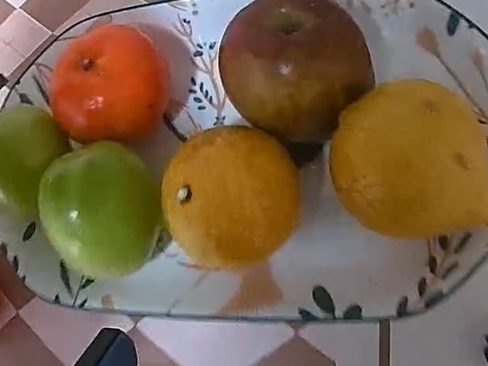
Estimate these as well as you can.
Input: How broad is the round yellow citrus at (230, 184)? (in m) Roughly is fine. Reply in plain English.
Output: The round yellow citrus at (230, 184) is approximately 0.05 m in width.
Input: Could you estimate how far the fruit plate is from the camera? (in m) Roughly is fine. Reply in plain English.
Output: The fruit plate sits 0.21 m from the camera.
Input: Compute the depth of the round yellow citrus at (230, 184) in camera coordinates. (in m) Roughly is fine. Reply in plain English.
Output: The distance from the camera to the round yellow citrus at (230, 184) is 0.17 m.
